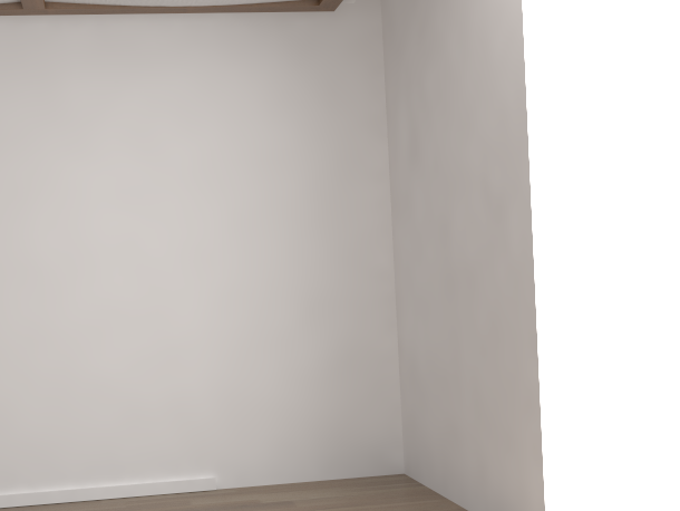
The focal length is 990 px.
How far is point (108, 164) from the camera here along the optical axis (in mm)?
4904

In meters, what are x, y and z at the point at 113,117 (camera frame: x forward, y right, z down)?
(4.92, -1.13, -0.69)

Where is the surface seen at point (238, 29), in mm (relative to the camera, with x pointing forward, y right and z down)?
(5089, -522, -1145)

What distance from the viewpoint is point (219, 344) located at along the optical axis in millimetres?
4997

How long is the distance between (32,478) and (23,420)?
293 mm

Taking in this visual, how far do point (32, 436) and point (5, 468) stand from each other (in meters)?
0.20

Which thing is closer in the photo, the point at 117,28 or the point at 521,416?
the point at 521,416

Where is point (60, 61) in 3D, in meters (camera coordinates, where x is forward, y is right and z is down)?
(4.87, -1.38, -0.96)

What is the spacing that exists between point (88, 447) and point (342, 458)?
1311 mm

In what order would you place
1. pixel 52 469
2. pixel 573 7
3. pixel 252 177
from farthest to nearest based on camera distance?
pixel 252 177, pixel 52 469, pixel 573 7

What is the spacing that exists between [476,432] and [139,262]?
1.88m

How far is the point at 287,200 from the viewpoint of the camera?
511 cm

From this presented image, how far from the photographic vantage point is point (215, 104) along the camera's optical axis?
5.04 meters

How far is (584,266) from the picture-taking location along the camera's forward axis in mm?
3622

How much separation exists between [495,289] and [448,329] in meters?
0.58

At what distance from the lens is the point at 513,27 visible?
3.69 meters

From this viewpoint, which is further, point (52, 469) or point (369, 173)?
point (369, 173)

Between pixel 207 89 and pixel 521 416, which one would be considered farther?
pixel 207 89

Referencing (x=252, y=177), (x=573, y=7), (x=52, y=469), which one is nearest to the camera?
(x=573, y=7)

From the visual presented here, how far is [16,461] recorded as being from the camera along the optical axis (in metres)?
4.73

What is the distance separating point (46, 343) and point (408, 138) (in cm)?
205

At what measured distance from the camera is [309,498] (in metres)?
4.67

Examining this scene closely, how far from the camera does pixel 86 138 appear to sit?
488 cm
